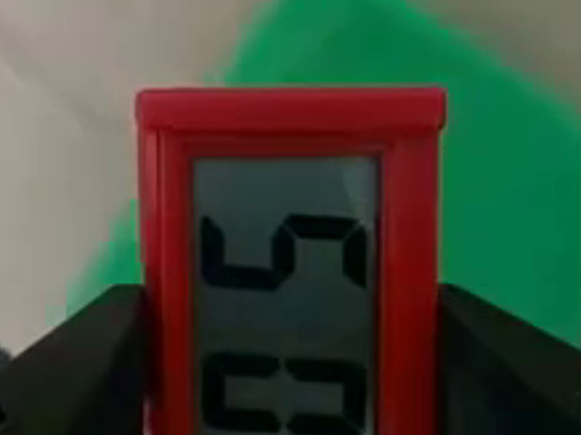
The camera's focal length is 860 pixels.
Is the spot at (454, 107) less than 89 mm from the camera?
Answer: No
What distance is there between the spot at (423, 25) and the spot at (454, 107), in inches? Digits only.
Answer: 0.8
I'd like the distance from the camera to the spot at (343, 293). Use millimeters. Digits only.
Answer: 105
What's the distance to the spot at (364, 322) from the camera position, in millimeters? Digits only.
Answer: 106
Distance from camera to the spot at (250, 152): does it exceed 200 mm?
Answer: No
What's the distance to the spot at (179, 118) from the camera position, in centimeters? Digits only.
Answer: 10.1
